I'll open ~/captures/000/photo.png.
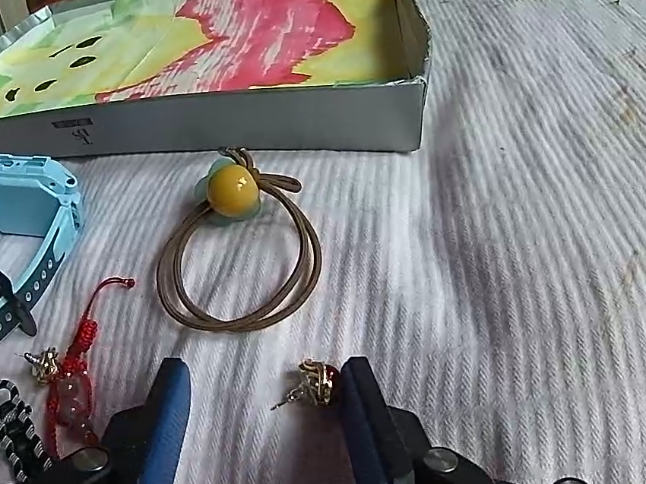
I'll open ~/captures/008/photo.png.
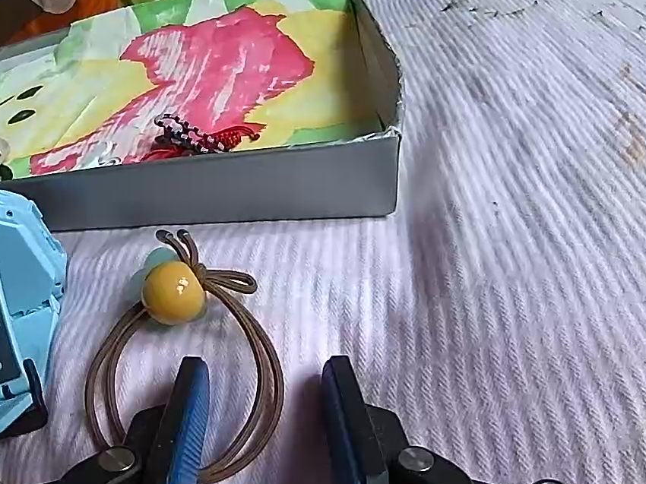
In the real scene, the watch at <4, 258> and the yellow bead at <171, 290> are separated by 6.1 cm, point to point.
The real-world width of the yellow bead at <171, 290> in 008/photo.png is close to 1.7 cm.
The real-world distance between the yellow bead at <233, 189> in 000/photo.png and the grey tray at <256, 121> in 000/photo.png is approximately 5.2 cm.
